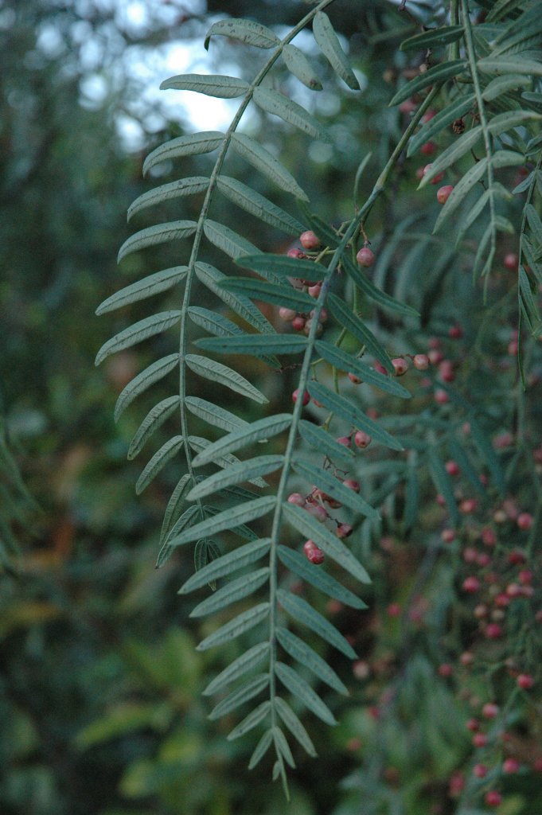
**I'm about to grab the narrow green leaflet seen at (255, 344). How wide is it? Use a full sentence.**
A grasp on the narrow green leaflet seen at (255, 344) requires a jaw opening of about 0.8 cm.

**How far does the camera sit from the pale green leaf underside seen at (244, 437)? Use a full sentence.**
Seen from the camera, the pale green leaf underside seen at (244, 437) lies at a depth of 41.6 cm.

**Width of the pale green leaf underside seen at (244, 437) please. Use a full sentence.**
Edge to edge, the pale green leaf underside seen at (244, 437) spans 0.7 cm.

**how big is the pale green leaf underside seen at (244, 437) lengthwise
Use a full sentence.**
A ruler laid along the pale green leaf underside seen at (244, 437) would read about 4.0 cm.

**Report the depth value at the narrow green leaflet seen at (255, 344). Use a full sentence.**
The camera's distance to the narrow green leaflet seen at (255, 344) comes out to 41.9 cm.

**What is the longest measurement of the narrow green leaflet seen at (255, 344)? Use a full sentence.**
Lengthwise, the narrow green leaflet seen at (255, 344) comes in at around 4.1 cm.

